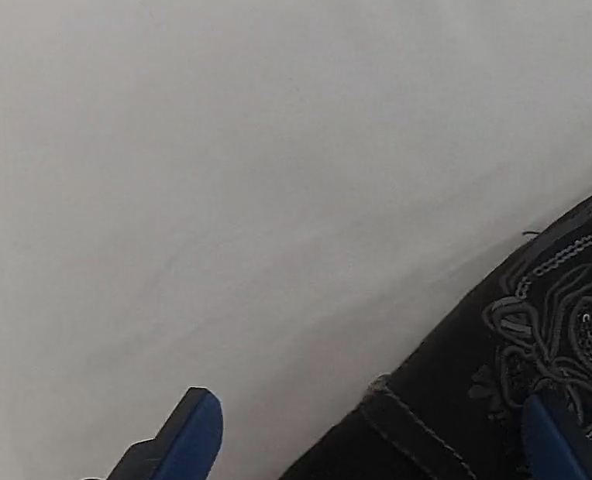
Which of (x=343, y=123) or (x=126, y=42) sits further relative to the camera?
(x=126, y=42)

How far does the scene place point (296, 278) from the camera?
15.9 centimetres

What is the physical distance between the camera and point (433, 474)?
0.107 meters

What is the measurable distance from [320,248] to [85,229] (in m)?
0.105

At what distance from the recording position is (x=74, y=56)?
0.780 feet

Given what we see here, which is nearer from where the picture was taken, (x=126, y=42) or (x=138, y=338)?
(x=138, y=338)

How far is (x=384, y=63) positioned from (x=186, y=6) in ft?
0.376

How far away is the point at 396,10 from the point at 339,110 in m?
0.055

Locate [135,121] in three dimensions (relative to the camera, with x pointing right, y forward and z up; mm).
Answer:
(-73, 203, 53)

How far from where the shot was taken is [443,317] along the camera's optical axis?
139 mm

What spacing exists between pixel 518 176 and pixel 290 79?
95 mm

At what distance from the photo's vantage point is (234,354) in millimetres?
157

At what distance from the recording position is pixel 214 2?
0.215 meters

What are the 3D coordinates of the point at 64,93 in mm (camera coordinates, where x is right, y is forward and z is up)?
(-127, 229, 79)

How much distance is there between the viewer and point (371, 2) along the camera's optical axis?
188 millimetres

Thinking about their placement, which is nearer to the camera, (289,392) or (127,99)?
(289,392)

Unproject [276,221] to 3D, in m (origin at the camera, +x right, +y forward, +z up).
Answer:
(-0.007, 0.167, 0.007)

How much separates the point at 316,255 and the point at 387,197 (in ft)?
0.101

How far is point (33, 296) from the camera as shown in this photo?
0.627 feet

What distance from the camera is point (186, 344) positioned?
0.536ft

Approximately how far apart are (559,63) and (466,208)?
73 mm
